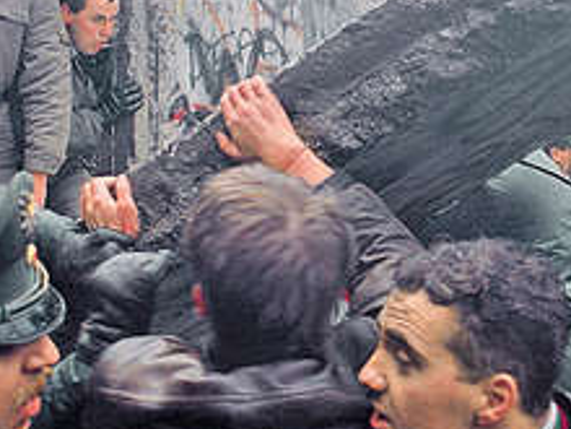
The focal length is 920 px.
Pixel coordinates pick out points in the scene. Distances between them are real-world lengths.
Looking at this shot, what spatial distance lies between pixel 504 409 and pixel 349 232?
0.46 meters

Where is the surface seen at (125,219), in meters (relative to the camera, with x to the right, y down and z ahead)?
(-0.39, 0.01, 2.38)

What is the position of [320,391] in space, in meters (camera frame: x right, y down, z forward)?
(0.07, 0.33, 1.78)

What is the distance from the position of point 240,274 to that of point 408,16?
74cm

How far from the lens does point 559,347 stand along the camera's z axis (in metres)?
1.84

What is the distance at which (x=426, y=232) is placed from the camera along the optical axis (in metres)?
3.29

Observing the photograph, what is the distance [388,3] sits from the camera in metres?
2.12

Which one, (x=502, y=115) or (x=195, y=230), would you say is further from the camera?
(x=502, y=115)

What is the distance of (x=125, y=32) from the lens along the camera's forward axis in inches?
181

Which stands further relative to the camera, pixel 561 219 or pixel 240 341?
pixel 561 219

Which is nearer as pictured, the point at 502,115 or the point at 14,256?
the point at 14,256

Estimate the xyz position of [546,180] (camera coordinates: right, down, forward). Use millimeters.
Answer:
(1192, -150, 4082)

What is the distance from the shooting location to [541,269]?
190cm

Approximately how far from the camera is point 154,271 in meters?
2.17

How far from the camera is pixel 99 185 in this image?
245 cm

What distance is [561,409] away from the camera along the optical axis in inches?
74.7

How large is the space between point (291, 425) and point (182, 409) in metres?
0.20

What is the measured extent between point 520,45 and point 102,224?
1.14 m

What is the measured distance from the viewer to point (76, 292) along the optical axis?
8.55 ft

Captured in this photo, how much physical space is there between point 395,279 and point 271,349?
1.08 ft

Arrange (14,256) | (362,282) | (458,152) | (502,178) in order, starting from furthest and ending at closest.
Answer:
(502,178) > (458,152) > (362,282) > (14,256)

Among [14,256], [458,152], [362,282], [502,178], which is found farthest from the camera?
[502,178]

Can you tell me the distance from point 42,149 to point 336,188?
79.6 inches
